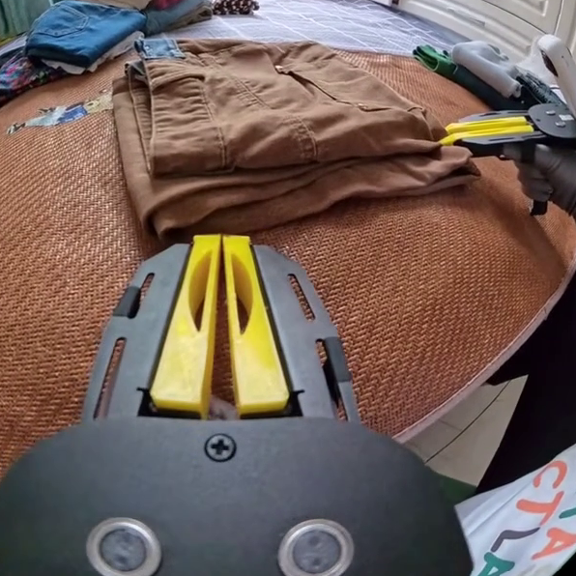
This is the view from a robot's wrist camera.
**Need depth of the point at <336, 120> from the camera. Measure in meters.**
0.231

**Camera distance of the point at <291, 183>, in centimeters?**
22.6

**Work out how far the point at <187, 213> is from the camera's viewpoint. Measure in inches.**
7.4

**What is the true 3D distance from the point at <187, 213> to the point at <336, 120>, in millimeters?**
170

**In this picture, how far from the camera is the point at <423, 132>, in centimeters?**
28.7

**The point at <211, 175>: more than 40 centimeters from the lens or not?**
no

